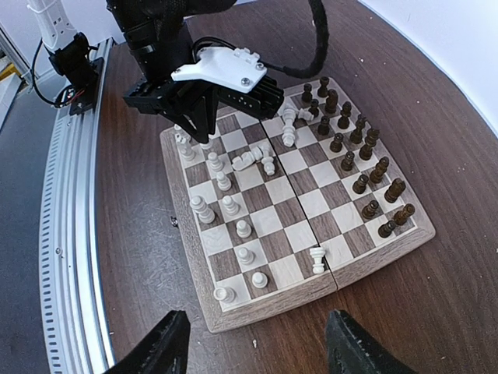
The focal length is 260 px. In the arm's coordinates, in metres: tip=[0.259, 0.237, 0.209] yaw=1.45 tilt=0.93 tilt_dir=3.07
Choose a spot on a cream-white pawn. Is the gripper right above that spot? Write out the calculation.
Cream-white pawn: pixel (232, 208)
Where the gripper would land: (270, 323)
Offset right in the image ≈ -0.037 m
Offset up in the image ≈ 0.125 m
Image right, in the arm's axes = (cos(yaw), sin(yaw)) = (cos(1.45), sin(1.45)) = (0.121, 0.993)
Image up, in the arm's axes = (-sin(yaw), cos(yaw)) = (-0.993, 0.121)
Move = offset right * image right + offset up * image up = -0.037 * (0.121, 0.993) + 0.125 * (-0.993, 0.121) = (-0.129, -0.022) m
New position = tip + move = (0.259, 0.237) + (-0.129, -0.022) = (0.130, 0.215) m
Distance to move = sqrt((-0.129)^2 + (-0.022)^2) = 0.131 m
Lined up (within 0.02 m)? 0.131 >= 0.02, so no
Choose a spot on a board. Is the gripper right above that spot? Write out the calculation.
Board: pixel (298, 209)
Where the gripper would land: (270, 323)
Offset right in the image ≈ 0.036 m
Offset up in the image ≈ 0.123 m
Image right, in the arm's axes = (cos(yaw), sin(yaw)) = (cos(1.45), sin(1.45)) = (0.121, 0.993)
Image up, in the arm's axes = (-sin(yaw), cos(yaw)) = (-0.993, 0.121)
Move = offset right * image right + offset up * image up = 0.036 * (0.121, 0.993) + 0.123 * (-0.993, 0.121) = (-0.118, 0.051) m
New position = tip + move = (0.259, 0.237) + (-0.118, 0.051) = (0.141, 0.288) m
Distance to move = sqrt((-0.118)^2 + 0.051^2) = 0.129 m
Lined up (within 0.02 m)? 0.129 >= 0.02, so no
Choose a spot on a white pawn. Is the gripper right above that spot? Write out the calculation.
White pawn: pixel (198, 202)
Where the gripper would land: (270, 323)
Offset right in the image ≈ -0.079 m
Offset up in the image ≈ 0.134 m
Image right, in the arm's axes = (cos(yaw), sin(yaw)) = (cos(1.45), sin(1.45)) = (0.121, 0.993)
Image up, in the arm's axes = (-sin(yaw), cos(yaw)) = (-0.993, 0.121)
Move = offset right * image right + offset up * image up = -0.079 * (0.121, 0.993) + 0.134 * (-0.993, 0.121) = (-0.143, -0.062) m
New position = tip + move = (0.259, 0.237) + (-0.143, -0.062) = (0.116, 0.175) m
Distance to move = sqrt((-0.143)^2 + (-0.062)^2) = 0.156 m
Lined up (within 0.02 m)? 0.156 >= 0.02, so no
